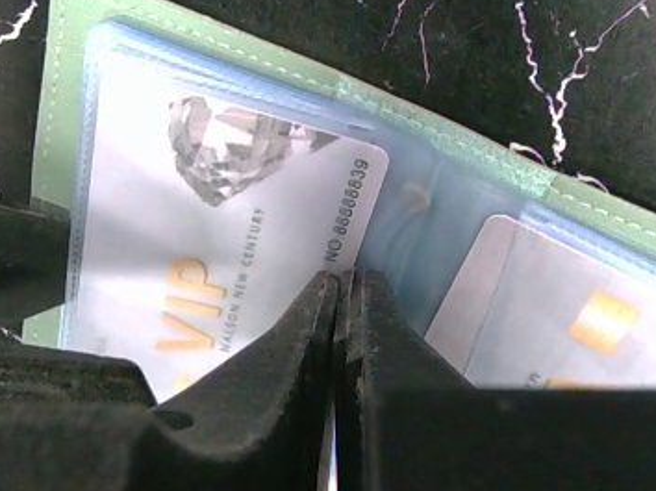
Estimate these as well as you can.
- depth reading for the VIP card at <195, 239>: 6.0 in
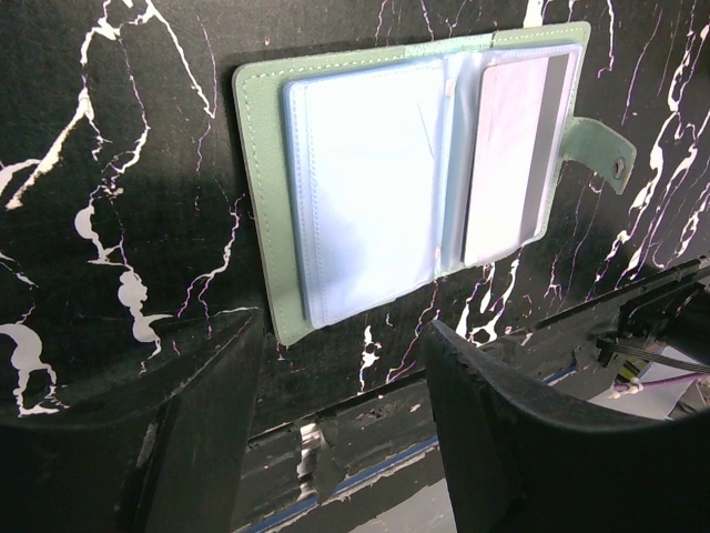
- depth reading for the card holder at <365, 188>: 6.3 in
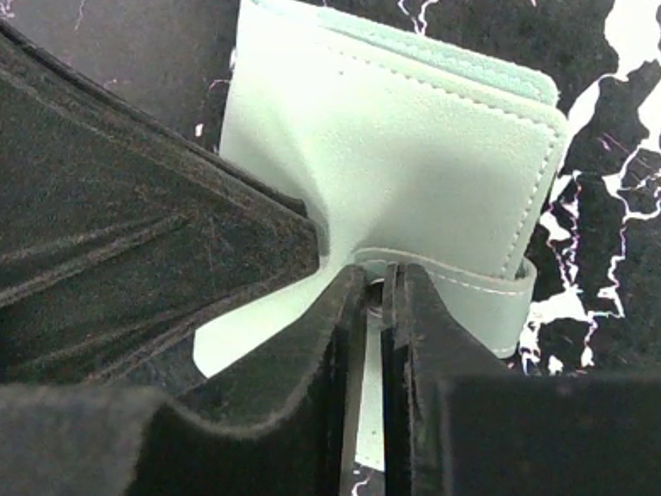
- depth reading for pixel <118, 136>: 4.5 in
